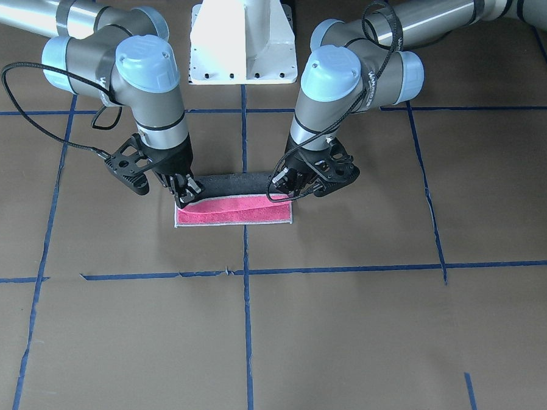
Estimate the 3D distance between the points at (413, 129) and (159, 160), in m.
0.62
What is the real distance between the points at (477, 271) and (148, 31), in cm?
75.7
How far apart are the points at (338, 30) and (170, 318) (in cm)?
59.5
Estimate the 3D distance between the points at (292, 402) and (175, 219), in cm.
42.4
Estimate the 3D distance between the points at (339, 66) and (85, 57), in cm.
34.5
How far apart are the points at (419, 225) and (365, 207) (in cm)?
11.9
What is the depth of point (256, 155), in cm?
94.6
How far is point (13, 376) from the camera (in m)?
0.74
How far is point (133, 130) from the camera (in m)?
0.96
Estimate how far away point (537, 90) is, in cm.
106.5
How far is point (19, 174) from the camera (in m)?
0.90
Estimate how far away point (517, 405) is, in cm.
75.4
